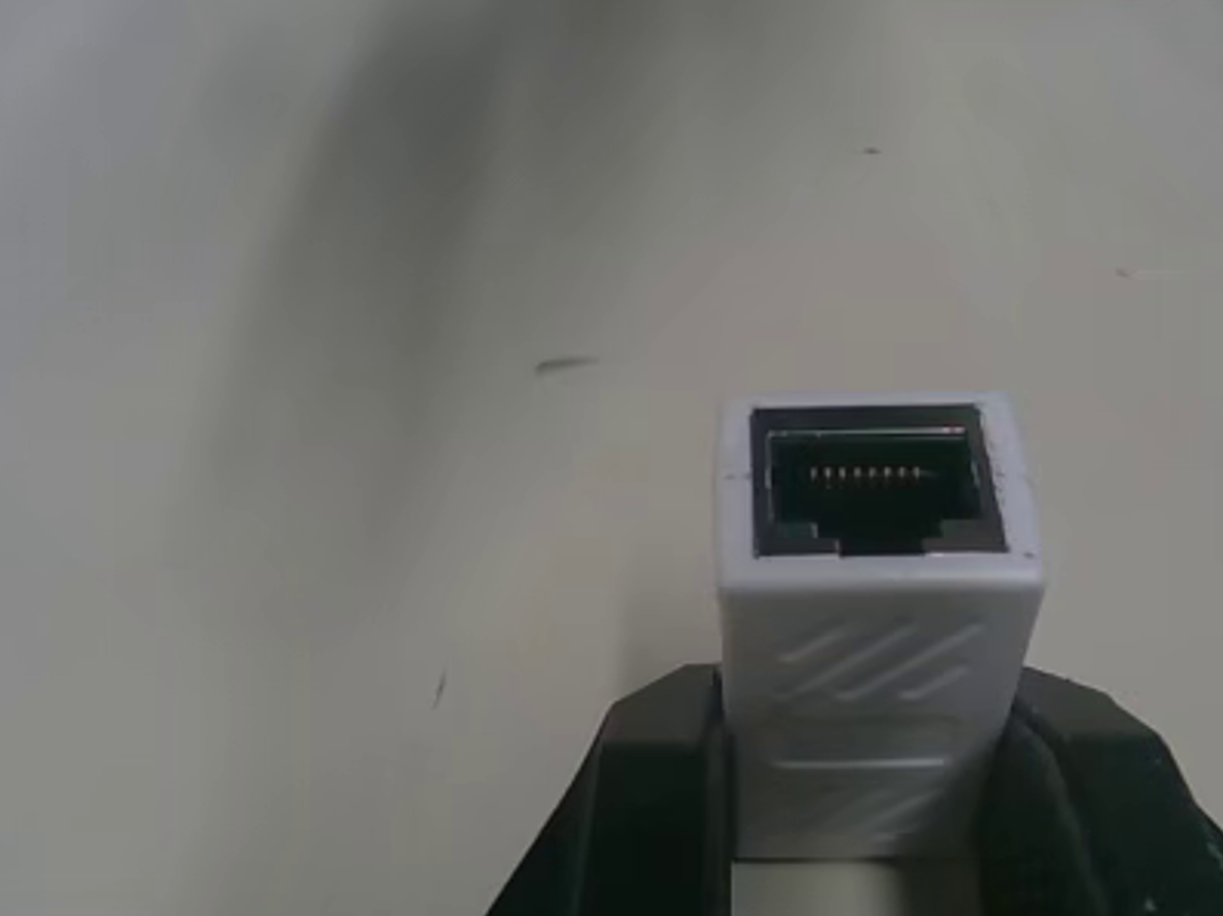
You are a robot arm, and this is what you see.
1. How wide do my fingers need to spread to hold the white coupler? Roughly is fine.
2cm
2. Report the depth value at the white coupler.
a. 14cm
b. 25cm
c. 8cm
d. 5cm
c.
